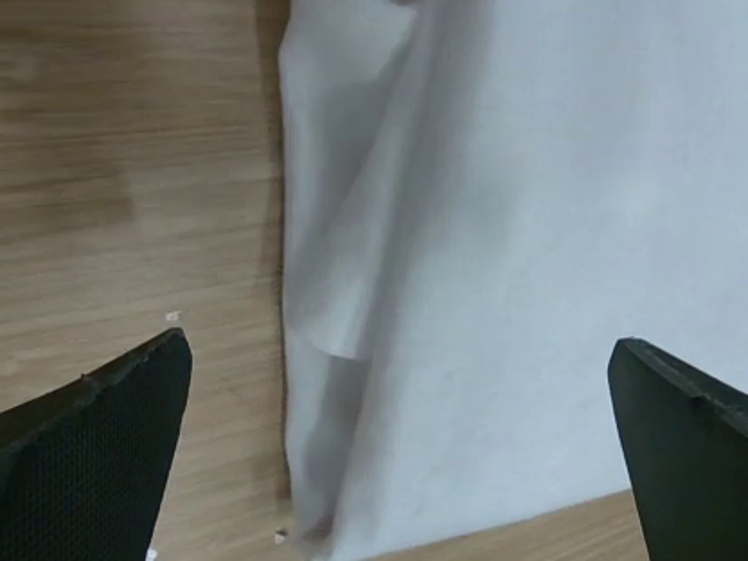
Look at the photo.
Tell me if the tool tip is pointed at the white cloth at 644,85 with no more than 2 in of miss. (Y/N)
N

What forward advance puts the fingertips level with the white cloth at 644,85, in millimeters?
77 mm

